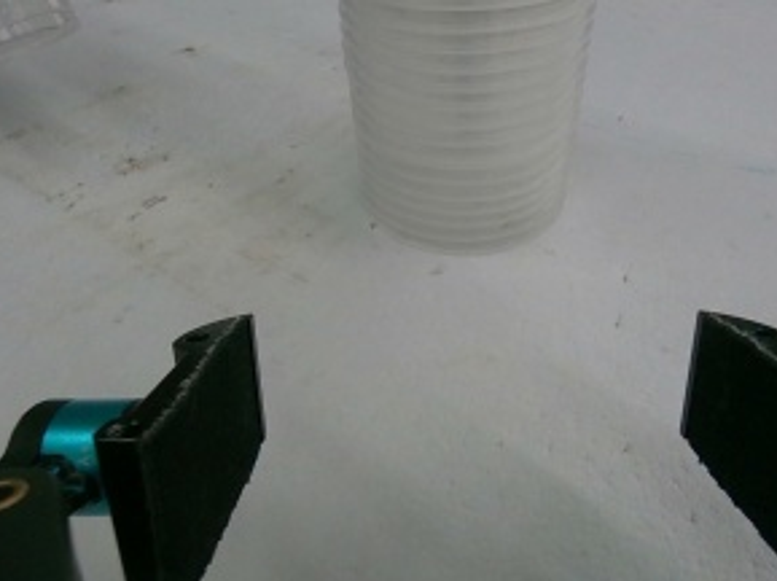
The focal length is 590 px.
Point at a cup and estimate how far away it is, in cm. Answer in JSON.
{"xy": [463, 65], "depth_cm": 14.3}
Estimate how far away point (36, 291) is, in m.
0.179
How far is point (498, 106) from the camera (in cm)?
15.2
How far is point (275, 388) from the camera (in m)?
0.150
